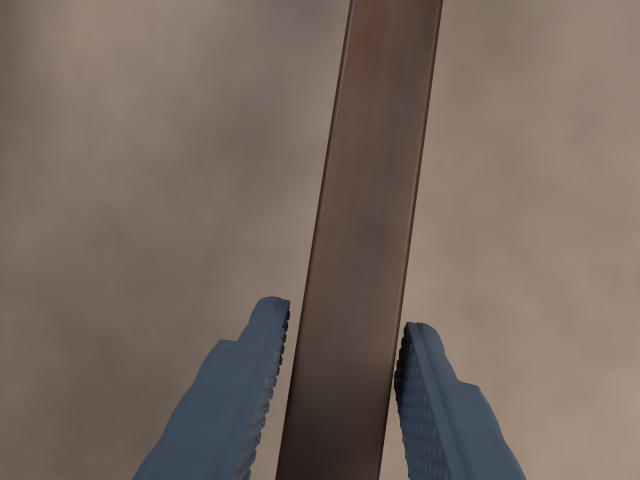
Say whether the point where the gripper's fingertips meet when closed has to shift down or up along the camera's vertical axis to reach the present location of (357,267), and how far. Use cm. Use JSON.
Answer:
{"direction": "up", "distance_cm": 2.8}

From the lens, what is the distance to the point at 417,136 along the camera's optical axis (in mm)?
181

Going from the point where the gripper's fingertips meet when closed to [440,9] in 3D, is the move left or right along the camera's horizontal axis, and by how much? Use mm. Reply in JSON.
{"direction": "right", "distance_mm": 31}

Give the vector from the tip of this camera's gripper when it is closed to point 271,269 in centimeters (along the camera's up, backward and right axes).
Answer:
(2.0, -10.8, -3.4)

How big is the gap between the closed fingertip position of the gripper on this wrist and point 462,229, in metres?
0.127

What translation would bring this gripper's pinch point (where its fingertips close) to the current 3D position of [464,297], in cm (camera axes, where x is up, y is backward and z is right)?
(0.5, -10.6, 7.0)

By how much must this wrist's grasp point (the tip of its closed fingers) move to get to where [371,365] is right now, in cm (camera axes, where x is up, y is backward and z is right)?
(-0.1, 3.4, 0.7)

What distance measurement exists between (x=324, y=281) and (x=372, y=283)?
14mm

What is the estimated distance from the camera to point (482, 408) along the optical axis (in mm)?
144

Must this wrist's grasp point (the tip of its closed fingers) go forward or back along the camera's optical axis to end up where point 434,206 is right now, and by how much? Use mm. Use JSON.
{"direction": "forward", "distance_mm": 99}

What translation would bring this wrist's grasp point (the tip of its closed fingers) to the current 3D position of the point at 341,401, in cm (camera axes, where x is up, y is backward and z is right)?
(-1.1, 3.5, -0.2)

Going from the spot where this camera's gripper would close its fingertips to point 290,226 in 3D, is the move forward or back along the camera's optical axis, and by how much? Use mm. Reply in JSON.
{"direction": "forward", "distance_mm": 104}

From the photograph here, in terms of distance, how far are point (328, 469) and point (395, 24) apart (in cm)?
13.8

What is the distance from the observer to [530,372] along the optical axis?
31.7 cm

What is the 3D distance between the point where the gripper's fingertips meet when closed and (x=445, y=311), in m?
0.123

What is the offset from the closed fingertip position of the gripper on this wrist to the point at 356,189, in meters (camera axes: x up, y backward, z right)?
(0.052, 0.027, 0.003)

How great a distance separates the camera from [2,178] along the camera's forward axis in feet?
1.021

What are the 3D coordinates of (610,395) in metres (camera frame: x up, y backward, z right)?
(-0.085, -0.317, 0.159)

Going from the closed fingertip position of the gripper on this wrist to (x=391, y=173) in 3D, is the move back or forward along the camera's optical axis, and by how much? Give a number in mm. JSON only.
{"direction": "back", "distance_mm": 26}

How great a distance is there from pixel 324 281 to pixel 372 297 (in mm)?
15
